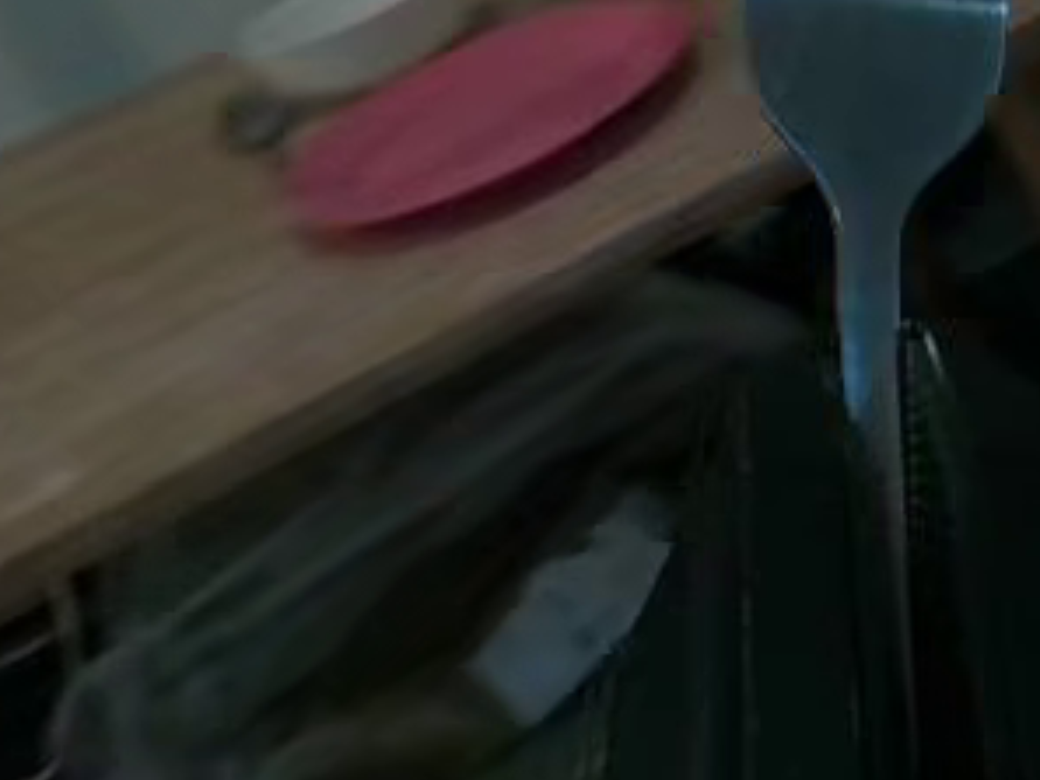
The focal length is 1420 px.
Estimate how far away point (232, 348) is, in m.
0.585
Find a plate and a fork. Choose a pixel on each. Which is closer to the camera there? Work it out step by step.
Plate: at (505, 103), depth ≈ 71.2 cm
Fork: at (870, 12), depth ≈ 12.5 cm
Depths: 12.5 < 71.2
Answer: fork
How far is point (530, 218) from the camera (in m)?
0.581
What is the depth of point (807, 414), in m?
0.092
